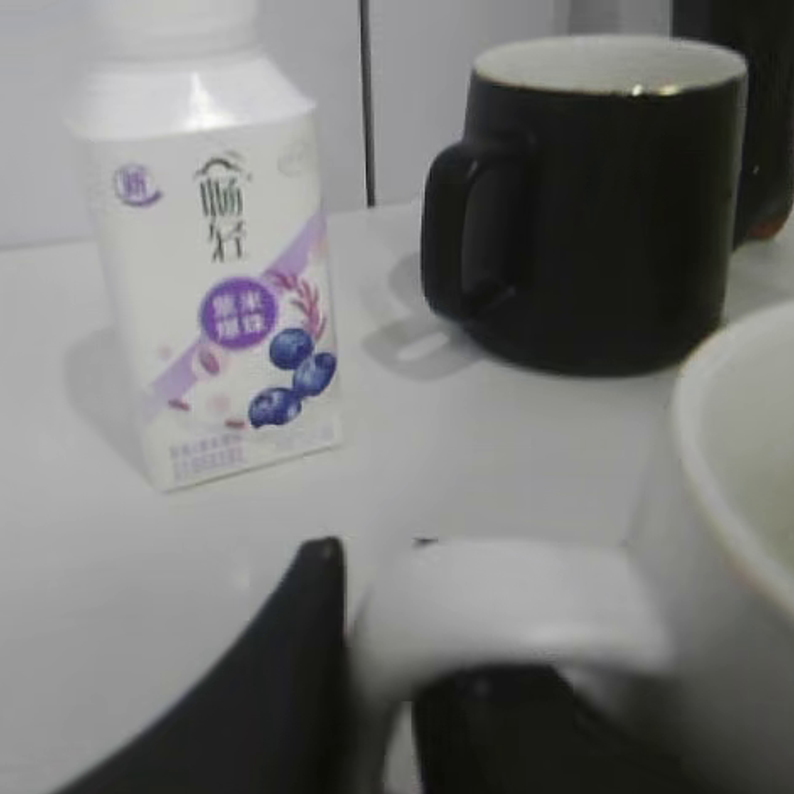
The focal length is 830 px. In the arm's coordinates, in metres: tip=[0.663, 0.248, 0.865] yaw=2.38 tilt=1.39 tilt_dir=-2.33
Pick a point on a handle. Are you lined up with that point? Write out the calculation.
Handle: at (464, 160)
Where the gripper would land if it went straight down: (378, 777)
Error right in the picture ≈ 0.025 m
Error up in the picture ≈ 0.139 m
Picture right, in the arm's axes = (cos(yaw), sin(yaw)) = (cos(2.38), sin(2.38)) = (-0.724, 0.690)
Picture up, in the arm's axes = (-sin(yaw), cos(yaw)) = (-0.690, -0.724)
Move = error right * picture right + error up * picture up = 0.025 * (-0.724, 0.690) + 0.139 * (-0.690, -0.724) = (-0.114, -0.083) m
New position = tip + move = (0.663, 0.248) + (-0.114, -0.083) = (0.549, 0.165) m
Length of the move = sqrt((-0.114)^2 + (-0.083)^2) = 0.141 m
Lined up (within 0.02 m)? 0.141 >= 0.02, so no
